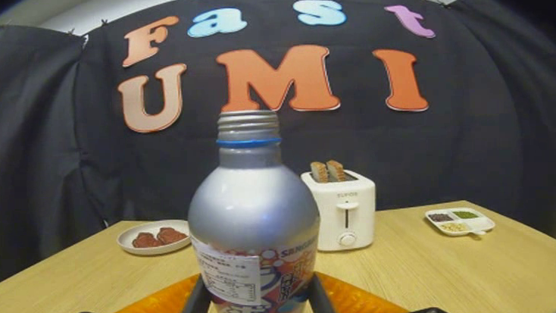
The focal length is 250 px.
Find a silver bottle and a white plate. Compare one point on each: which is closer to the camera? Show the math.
Silver bottle: pixel (253, 215), depth ~ 9.7 cm
White plate: pixel (179, 224), depth ~ 67.1 cm
Depths: 9.7 < 67.1
Closer to the camera: silver bottle
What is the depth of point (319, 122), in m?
0.657
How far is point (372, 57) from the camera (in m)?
0.570
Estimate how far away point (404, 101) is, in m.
0.585
